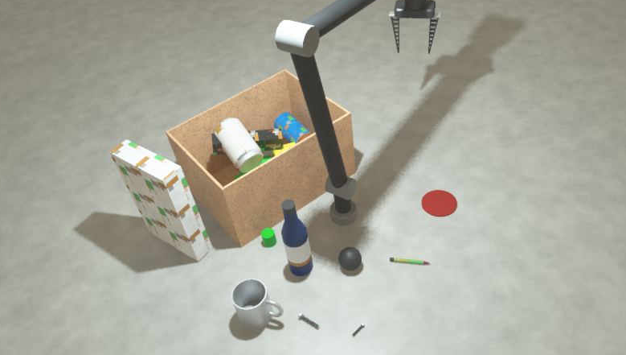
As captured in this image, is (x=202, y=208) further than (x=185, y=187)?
Yes

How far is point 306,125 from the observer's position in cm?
165.4

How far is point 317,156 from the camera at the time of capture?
1411mm

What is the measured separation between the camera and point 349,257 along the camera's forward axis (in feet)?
4.206

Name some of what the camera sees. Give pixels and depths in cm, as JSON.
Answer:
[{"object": "mug", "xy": [251, 298], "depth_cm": 127.9}, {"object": "coaster", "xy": [439, 203], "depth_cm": 143.6}, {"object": "ball", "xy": [349, 258], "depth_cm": 128.2}, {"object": "jar", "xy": [239, 144], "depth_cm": 139.9}]

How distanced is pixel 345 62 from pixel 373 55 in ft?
0.362

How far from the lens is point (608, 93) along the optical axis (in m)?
1.682

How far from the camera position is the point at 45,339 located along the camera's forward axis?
128.0cm

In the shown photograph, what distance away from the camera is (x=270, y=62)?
6.669 feet

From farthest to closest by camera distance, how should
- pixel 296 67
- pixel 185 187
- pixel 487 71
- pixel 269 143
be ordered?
pixel 487 71
pixel 269 143
pixel 185 187
pixel 296 67

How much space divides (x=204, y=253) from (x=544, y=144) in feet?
3.322

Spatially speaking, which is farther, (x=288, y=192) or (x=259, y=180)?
(x=288, y=192)

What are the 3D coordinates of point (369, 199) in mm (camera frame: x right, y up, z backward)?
(156, -60, -1480)

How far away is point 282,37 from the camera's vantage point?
97.0 cm

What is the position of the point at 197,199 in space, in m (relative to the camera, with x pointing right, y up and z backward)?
(-0.336, -0.063, -1.556)

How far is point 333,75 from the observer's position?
1.925m

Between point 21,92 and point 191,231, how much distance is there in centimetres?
121.2

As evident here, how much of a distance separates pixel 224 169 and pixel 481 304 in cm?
83.4
